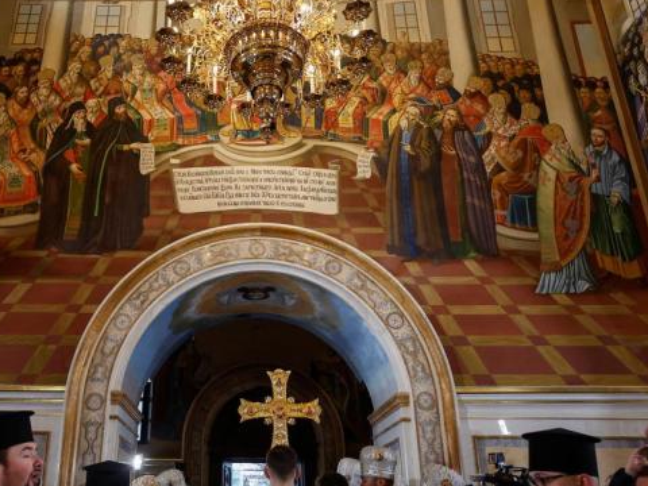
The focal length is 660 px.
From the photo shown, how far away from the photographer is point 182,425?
15.7 meters

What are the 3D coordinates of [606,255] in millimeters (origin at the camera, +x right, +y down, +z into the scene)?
(3414, 161, 8685)

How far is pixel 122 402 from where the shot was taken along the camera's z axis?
24.9ft

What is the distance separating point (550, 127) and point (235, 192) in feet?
14.0

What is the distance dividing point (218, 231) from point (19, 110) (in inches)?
127

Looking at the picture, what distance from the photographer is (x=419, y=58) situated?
9.70 m

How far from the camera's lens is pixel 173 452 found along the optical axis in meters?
15.3

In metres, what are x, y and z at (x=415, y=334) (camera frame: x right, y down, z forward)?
(1.05, 1.09, 8.13)

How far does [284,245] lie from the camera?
8.59 metres

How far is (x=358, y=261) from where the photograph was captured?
8502 mm

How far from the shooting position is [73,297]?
7841 millimetres

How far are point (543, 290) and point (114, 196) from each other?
5522mm

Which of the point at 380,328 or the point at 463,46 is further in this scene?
the point at 463,46

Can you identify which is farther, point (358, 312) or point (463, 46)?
point (463, 46)

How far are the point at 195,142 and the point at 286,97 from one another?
2492 millimetres

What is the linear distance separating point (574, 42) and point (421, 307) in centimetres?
463

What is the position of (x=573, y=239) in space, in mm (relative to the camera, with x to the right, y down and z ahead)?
(3032, -39, 8714)

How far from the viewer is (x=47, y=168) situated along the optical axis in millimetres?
8379

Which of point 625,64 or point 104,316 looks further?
point 625,64

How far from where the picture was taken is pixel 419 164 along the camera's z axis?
355 inches

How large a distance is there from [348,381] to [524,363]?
9.12 metres
